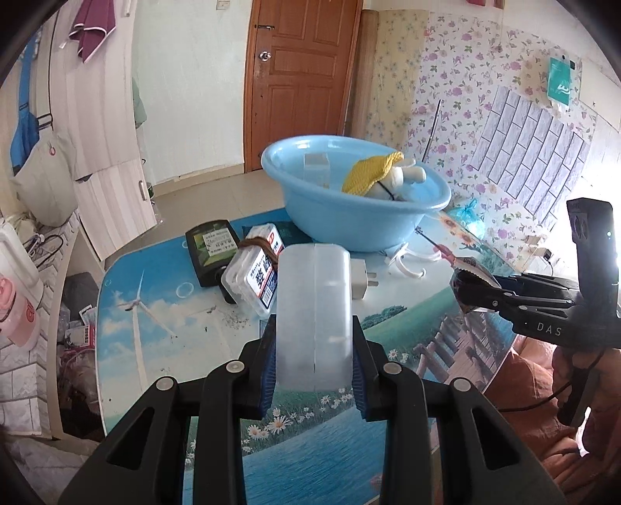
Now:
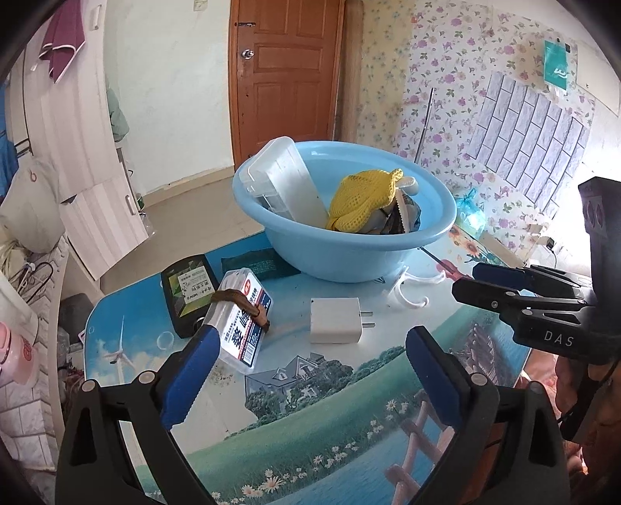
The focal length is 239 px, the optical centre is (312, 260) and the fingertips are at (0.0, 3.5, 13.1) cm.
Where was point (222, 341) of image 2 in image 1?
[248, 276]
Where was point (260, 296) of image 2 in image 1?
[280, 250]
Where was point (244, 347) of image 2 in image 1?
[264, 289]
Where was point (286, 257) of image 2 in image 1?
[300, 225]
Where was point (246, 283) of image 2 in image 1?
[270, 234]
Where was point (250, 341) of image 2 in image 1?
[269, 286]
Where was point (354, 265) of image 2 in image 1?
[361, 232]
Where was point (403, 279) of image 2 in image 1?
[402, 253]
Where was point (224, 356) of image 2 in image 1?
[247, 291]
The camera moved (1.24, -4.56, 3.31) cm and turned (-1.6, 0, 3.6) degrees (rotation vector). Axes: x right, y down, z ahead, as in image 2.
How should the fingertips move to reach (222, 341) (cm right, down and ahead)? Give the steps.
In image 1: (248, 276)
Lens distortion: too large to triangulate
Depth by eye ≈ 14.8 cm
Right of the camera ≈ -6.1 cm
Down from the camera ≈ 5.5 cm
From the fingertips = (right, down, depth) − fingertips = (-6.1, 5.5, 14.8) − (0.0, 3.5, 13.1) = (-6.1, 2.0, 1.7) cm
Between the fingers? no
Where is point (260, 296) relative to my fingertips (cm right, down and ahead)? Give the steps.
In image 1: (280, 250)
Lens distortion: small
Corrected for the turn = (280, 250) rotated by (1.6, 0, -3.6) degrees = (279, 245)
Shift in y = 245 − 296 = -51 px
Pixels from centre = 245 − 260 = -15 px
Depth = (focal length × move down − pixels from centre × move ahead) ÷ shift = (239 × (-4.56) − (-15) × 3.31) ÷ (-51) = (-1089.84 − (-49.65)) ÷ (-51) = -1040.19 ÷ (-51) = 20.4 cm
Right of the camera = (x − centre x) × depth ÷ focal length = (260 − 312) × 20.4 ÷ 239 = -4.4 cm
Down from the camera = (y − centre y) × depth ÷ focal length = (296 − 260) × 20.4 ÷ 239 = 3.1 cm
From the fingertips = (right, down, depth) − fingertips = (-4.4, 3.1, 20.4) − (0.0, 3.5, 13.1) = (-4.4, -0.4, 7.3) cm
Between the fingers? no
